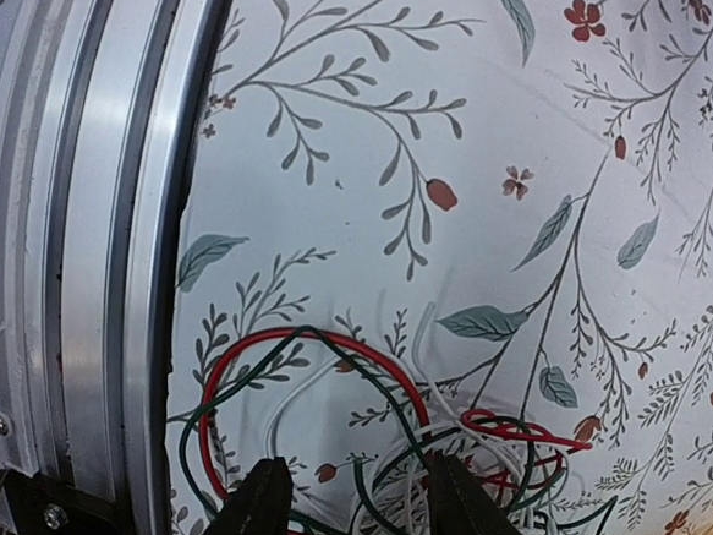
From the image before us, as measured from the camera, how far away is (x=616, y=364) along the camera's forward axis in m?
0.135

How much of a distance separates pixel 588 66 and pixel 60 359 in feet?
0.723

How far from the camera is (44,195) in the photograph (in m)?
0.119

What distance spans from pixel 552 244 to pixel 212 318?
11.3cm

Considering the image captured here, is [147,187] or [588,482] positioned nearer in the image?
[147,187]

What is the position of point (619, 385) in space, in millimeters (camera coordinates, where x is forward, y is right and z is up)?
(136, 102, -46)

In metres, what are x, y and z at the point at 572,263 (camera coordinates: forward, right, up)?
(0.128, 0.073, 0.001)

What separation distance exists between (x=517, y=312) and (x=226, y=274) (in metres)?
0.094

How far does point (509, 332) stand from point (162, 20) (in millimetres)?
157

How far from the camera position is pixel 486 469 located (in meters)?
0.138

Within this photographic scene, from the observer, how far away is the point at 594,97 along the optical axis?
0.395 feet

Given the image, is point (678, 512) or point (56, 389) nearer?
point (56, 389)

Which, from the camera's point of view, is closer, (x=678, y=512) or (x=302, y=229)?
(x=302, y=229)

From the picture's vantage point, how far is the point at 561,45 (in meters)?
0.118

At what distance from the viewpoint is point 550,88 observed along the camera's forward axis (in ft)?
0.393

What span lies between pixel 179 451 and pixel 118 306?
0.188ft

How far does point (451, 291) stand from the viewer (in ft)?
0.422

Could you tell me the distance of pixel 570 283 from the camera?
0.425 feet

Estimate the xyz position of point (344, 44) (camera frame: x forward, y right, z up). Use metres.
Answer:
(0.116, -0.004, 0.069)

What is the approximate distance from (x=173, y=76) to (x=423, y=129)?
82mm

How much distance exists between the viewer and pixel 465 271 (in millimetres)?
128
